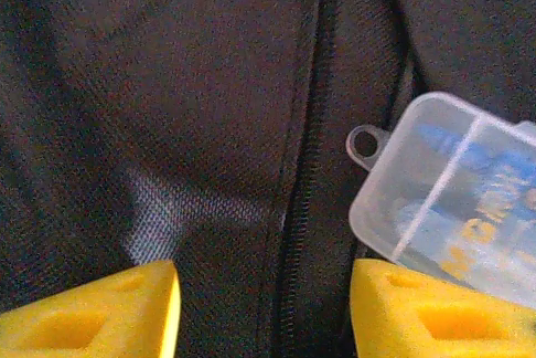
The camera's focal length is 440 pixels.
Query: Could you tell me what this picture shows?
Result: Two yellow gripper fingers reach in from the bottom over black fabric with a zipper, and a clear plastic case with a loop on its corner sits at the right.
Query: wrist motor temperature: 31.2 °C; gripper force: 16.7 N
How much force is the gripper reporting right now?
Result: 16.7 N
Query: Along the approach axis, how far is the zipper at <307, 155> ahead of the jaws?
Result: 2.7 cm
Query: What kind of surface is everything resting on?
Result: Black woven fabric, perhaps a bag or clothing
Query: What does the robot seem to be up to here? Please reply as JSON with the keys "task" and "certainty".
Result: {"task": "possibly reaching for or placing a small clear plastic case on black fabric", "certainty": "low"}
Query: How far above or below the gripper's pointing line is the zipper at <307, 155> in the wrist camera image?
Result: Up 1.6 cm
